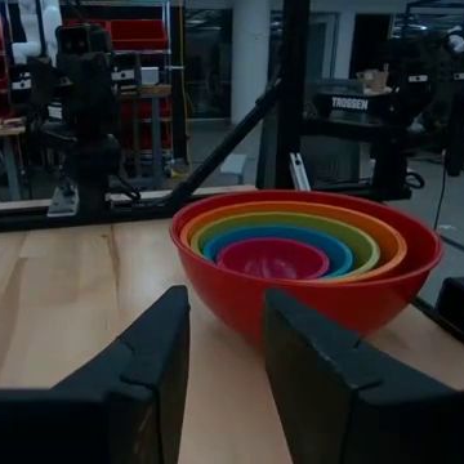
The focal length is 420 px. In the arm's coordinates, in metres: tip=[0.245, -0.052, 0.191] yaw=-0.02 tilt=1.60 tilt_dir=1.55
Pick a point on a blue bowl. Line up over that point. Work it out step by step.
Blue bowl: pixel (338, 251)
Going straight down, the gripper lands: below the image
Error right in the image ~ 0.139 m
Error up in the image ~ 0.314 m
Image right, in the arm's axes = (cos(yaw), sin(yaw)) = (cos(-0.02), sin(-0.02)) = (1.000, -0.020)
Image up, in the arm's axes = (-sin(yaw), cos(yaw)) = (0.020, 1.000)
Move = error right * image right + error up * image up = 0.139 * (1.000, -0.020) + 0.314 * (0.020, 1.000) = (0.145, 0.311) m
New position = tip + move = (0.245, -0.052) + (0.145, 0.311) = (0.390, 0.259) m
Length of the move = sqrt(0.145**2 + 0.311**2) = 0.343 m
Lined up before the move (within 0.02 m)? 0.343 >= 0.02, so no
